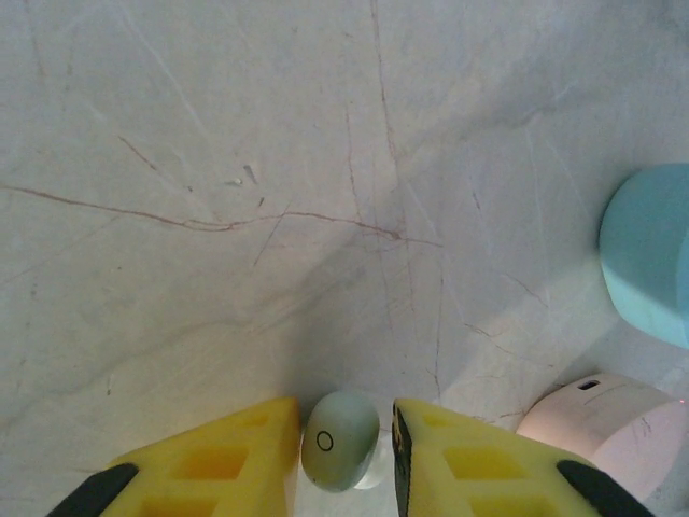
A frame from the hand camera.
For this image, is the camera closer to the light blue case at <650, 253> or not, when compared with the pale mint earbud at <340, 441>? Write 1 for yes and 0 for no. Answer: 0
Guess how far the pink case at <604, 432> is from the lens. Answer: 4.7 in
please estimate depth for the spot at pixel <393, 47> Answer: 3.2 in
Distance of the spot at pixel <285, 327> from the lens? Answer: 3.4 in
